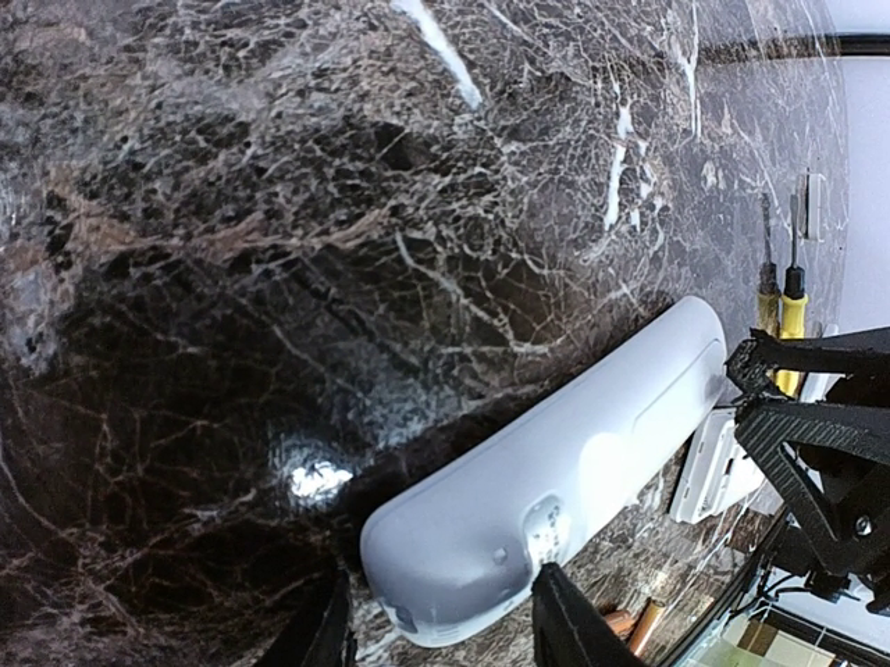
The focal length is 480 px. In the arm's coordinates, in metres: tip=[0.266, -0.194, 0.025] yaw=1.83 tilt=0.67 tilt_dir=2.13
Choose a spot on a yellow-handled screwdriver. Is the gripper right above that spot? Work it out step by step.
Yellow-handled screwdriver: at (796, 298)
Where the gripper would land: (444, 587)
Gap right in the picture ~ 0.285 m
Gap up in the picture ~ 0.036 m
Picture right, in the arm's axes = (cos(yaw), sin(yaw)) = (cos(1.83), sin(1.83)) = (-0.256, 0.967)
Picture up, in the arm's axes = (-sin(yaw), cos(yaw)) = (-0.967, -0.256)
Move = gap right * picture right + gap up * picture up = 0.285 * (-0.256, 0.967) + 0.036 * (-0.967, -0.256) = (-0.108, 0.266) m
Goal = tip + move = (0.266, -0.194) + (-0.108, 0.266) = (0.158, 0.072) m
Length of the move = sqrt((-0.108)**2 + 0.266**2) = 0.287 m
Lined up (within 0.02 m)? 0.287 >= 0.02, so no
